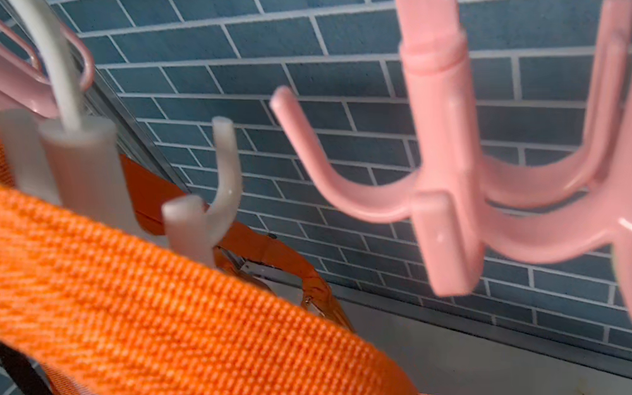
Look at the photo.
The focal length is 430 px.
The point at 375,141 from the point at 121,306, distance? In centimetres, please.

42.1

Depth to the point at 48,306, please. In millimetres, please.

84

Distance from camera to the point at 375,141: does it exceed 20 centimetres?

yep

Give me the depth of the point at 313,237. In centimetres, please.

70.5

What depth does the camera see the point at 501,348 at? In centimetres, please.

53.6

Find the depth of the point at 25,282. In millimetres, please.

87

